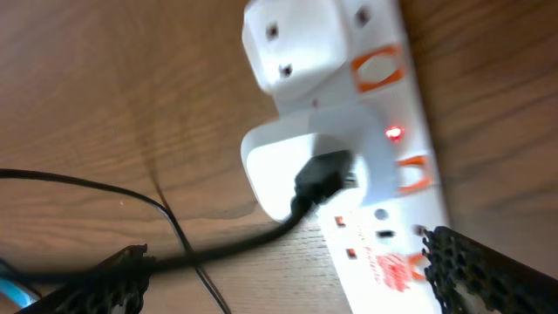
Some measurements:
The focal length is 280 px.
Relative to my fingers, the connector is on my right.
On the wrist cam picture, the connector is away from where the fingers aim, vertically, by 3 centimeters up.
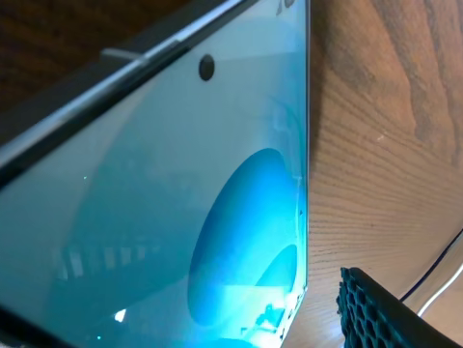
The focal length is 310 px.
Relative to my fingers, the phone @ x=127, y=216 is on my left.
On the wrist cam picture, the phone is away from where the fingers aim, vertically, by 4 centimeters up.
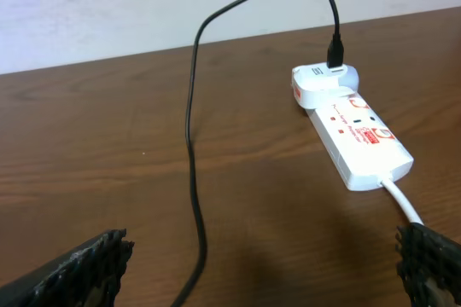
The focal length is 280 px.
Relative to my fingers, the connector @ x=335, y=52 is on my right.
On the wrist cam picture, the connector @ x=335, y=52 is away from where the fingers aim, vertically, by 5 centimeters up.
